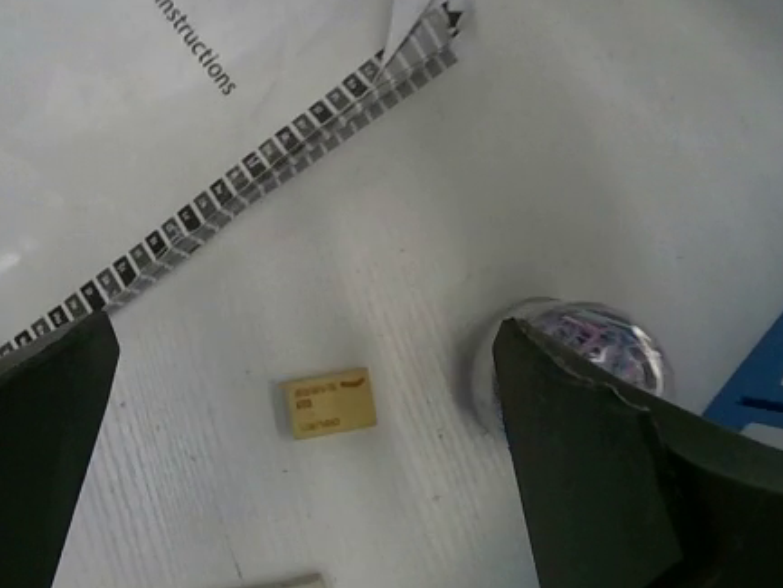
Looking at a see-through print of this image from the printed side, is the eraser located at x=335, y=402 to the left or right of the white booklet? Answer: right
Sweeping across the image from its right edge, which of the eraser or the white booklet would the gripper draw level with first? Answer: the eraser
